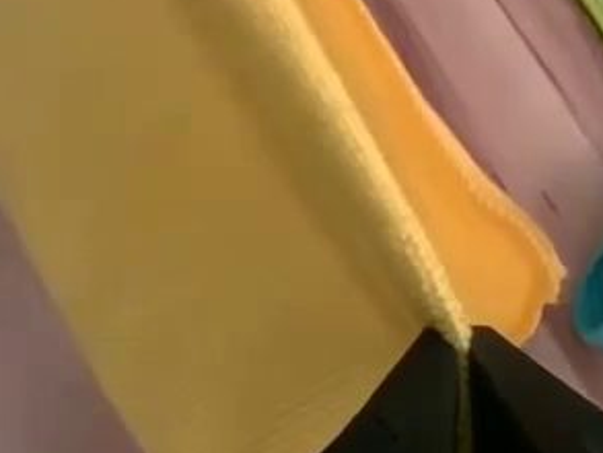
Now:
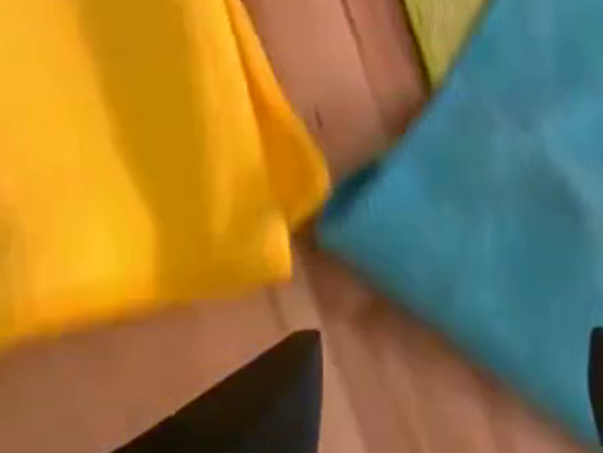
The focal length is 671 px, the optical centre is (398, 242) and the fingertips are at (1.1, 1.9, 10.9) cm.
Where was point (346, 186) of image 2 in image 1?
out of view
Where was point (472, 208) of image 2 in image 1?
out of view
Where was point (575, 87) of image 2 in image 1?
out of view
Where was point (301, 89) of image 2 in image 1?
[519, 175]
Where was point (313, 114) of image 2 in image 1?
[542, 199]
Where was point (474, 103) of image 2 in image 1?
out of view
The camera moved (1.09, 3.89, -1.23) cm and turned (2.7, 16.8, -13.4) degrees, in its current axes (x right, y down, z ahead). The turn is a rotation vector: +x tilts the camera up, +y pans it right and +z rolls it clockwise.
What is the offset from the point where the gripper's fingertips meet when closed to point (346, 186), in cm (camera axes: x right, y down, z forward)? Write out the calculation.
Same point in image 1: out of view, so can't triangulate
Estimated depth ≈ 19.5 cm
Right of the camera = (x - centre x) * depth / focal length = (346 - 398) * 19.5 / 671 = -1.5 cm
Down from the camera = (y - centre y) * depth / focal length = (186 - 242) * 19.5 / 671 = -1.6 cm
Offset = (right, down, depth) - fingertips = (-1.5, -1.6, 19.5) - (1.1, 1.9, 10.9) = (-2.6, -3.5, 8.6) cm
If I closed now, would that point be between the fingertips? no
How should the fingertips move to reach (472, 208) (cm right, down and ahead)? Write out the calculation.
Same point in image 1: out of view, so can't triangulate
Estimated depth ≈ 20.2 cm
Right of the camera = (x - centre x) * depth / focal length = (472 - 398) * 20.2 / 671 = 2.2 cm
Down from the camera = (y - centre y) * depth / focal length = (208 - 242) * 20.2 / 671 = -1.0 cm
Offset = (right, down, depth) - fingertips = (2.2, -1.0, 20.2) - (1.1, 1.9, 10.9) = (1.1, -2.9, 9.3) cm
If I closed now, would that point be between the fingertips? no
